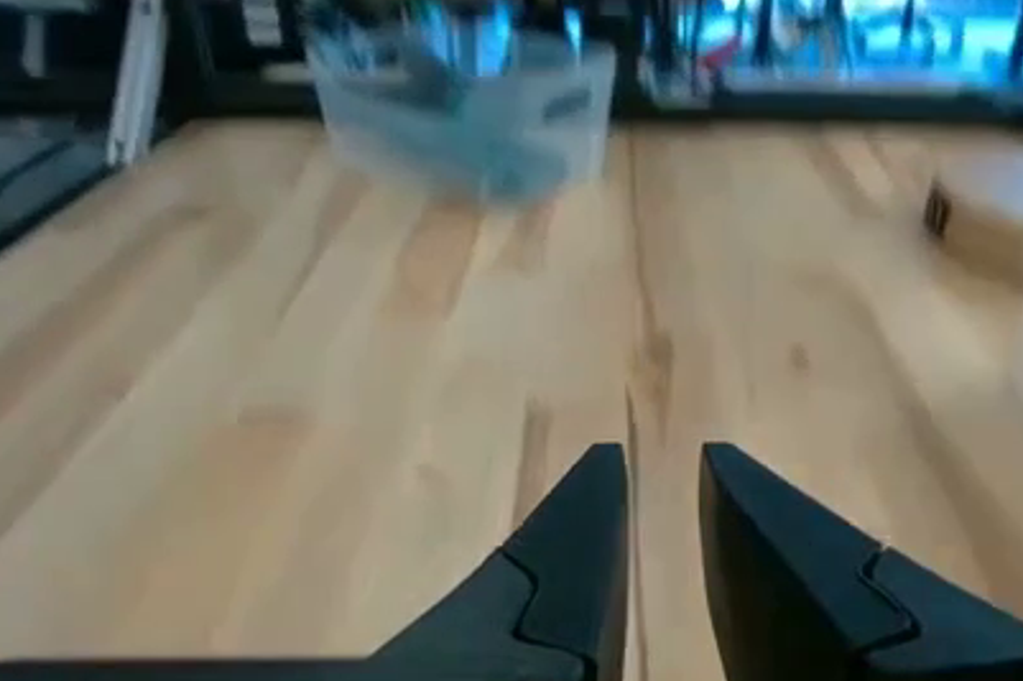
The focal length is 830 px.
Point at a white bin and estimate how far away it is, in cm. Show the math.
Location: (506, 144)
Endpoints: (323, 114), (609, 120)
Size in pixels = √((609 - 323)² + (120 - 114)²) = 286 px
Actual size ≈ 19.9 cm
Depth = focal length × actual size / size in pixels = 830 × 19.9 / 286 = 57.8 cm
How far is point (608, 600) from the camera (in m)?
0.07
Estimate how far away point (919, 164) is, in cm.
63.6
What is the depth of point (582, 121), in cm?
56.7
